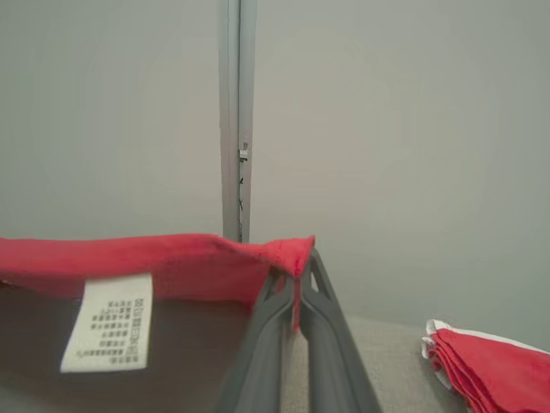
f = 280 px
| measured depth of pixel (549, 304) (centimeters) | 49.8 |
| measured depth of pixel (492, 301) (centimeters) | 52.8 |
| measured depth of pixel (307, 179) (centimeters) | 57.0 |
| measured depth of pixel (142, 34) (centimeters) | 57.3 |
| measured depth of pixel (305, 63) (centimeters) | 51.4 |
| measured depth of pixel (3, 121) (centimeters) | 70.8 |
